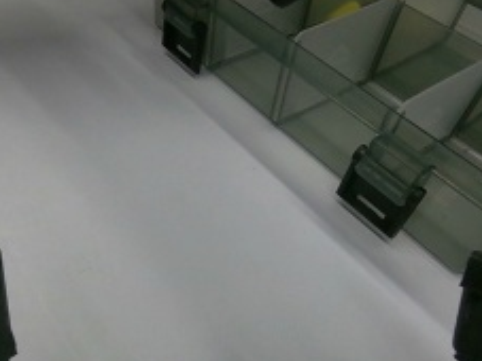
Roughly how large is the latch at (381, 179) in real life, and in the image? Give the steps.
Physical span: about 2.6 cm
Opposite edges: (353, 159), (416, 204)
Span in pixels = sqrt((416 - 353)^2 + (204 - 159)^2) = 77 px
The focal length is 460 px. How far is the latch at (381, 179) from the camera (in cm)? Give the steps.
Depth = focal length * physical span / span in pixels = 460 * 2.6 / 77 = 15.5 cm
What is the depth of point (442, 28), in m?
0.18
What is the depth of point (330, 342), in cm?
14.5
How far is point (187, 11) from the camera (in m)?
0.20
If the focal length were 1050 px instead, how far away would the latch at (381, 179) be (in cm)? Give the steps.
Depth = focal length * physical span / span in pixels = 1050 * 2.6 / 77 = 35.5 cm
